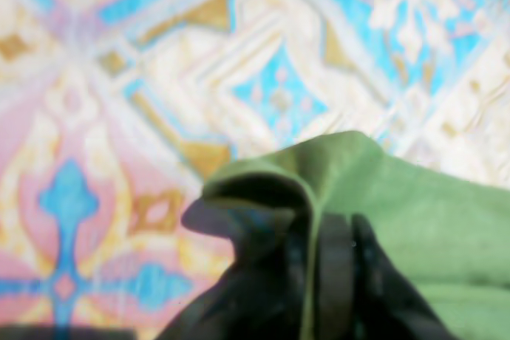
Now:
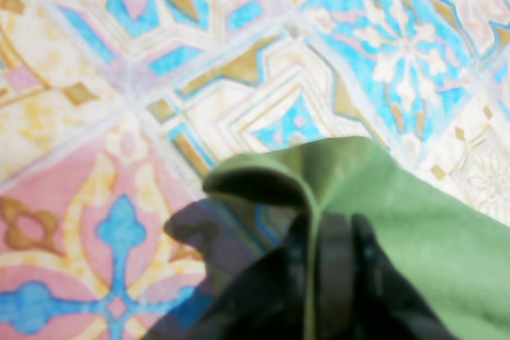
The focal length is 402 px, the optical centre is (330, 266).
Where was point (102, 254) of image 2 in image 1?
[45, 227]
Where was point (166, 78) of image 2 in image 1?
[118, 26]
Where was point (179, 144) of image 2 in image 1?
[137, 102]
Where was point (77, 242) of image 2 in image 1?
[14, 214]
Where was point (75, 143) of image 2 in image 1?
[11, 102]
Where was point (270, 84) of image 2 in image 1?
[245, 32]
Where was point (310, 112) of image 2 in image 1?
[295, 64]
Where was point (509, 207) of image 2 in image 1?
out of view
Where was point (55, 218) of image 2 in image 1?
out of view
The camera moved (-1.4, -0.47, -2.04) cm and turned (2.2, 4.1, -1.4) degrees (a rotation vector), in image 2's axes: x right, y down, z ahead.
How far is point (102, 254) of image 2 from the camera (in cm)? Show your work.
Same point in image 1: (45, 227)
Lens distortion: small
Without the rotation = (45, 227) rotated by (-2.2, -4.1, 1.4) degrees = (1, 233)
Parallax in x = 1 - 102 = -101 px
Pixels from centre = 1 - 330 = -329 px
Depth = (focal length * move right - pixels from centre * move ahead) / parallax = (402 * (-1.4) - (-329) * (-2.04)) / (-101) = (-562.8 - 671.16) / (-101) = -1233.96 / (-101) = 12.2 cm
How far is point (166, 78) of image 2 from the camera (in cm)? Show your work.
Same point in image 1: (118, 26)
Lens distortion: small
Without the rotation = (118, 26) rotated by (-2.2, -4.1, 1.4) degrees = (91, 32)
Parallax in x = 91 - 166 = -75 px
Pixels from centre = 91 - 330 = -239 px
Depth = (focal length * move right - pixels from centre * move ahead) / parallax = (402 * (-1.4) - (-239) * (-2.04)) / (-75) = (-562.8 - 487.56) / (-75) = -1050.36 / (-75) = 14.0 cm
